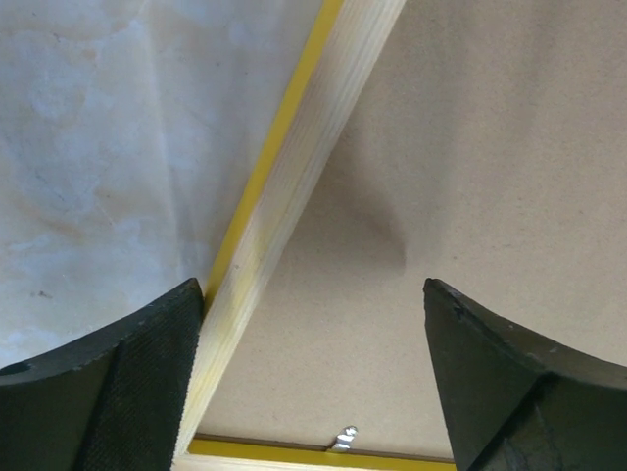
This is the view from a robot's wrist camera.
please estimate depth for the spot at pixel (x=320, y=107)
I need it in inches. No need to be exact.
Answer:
about 5 in
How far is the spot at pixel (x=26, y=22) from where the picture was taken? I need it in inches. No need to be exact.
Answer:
about 4 in
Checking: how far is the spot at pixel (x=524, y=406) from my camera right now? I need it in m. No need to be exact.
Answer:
about 0.08 m
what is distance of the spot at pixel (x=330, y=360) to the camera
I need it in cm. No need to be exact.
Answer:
about 19 cm
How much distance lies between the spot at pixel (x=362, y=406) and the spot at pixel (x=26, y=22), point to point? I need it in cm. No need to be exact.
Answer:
about 20 cm
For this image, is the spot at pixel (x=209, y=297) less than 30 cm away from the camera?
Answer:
yep
